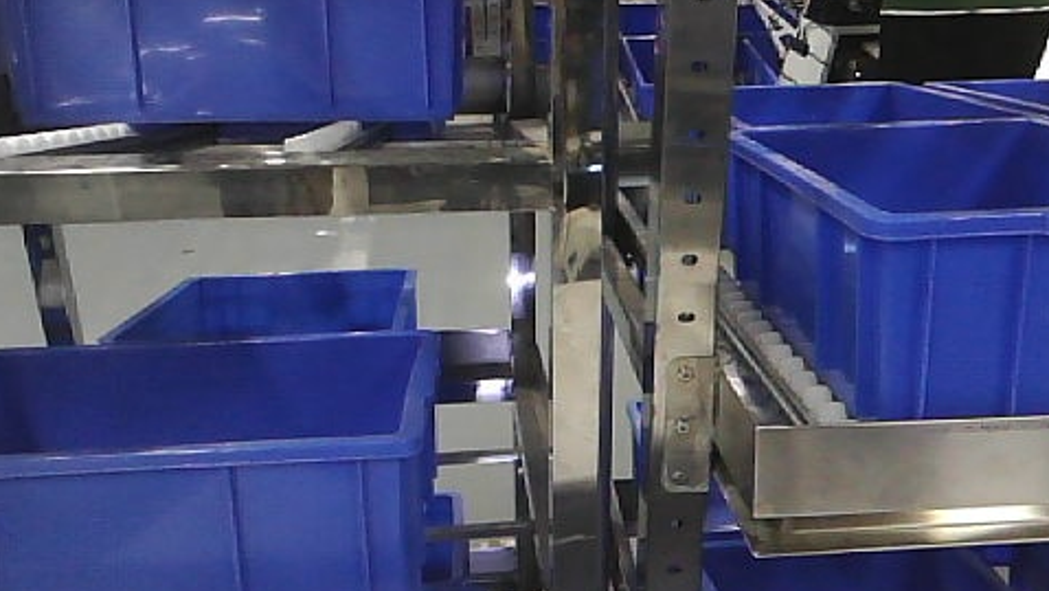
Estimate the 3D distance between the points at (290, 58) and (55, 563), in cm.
54.7
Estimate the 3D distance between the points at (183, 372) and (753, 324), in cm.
60.5
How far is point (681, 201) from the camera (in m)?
0.812
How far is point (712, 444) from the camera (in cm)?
89.6
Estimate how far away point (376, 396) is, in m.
1.169
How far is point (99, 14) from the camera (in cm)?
109.6
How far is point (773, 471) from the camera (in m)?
0.756
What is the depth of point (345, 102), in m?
1.132
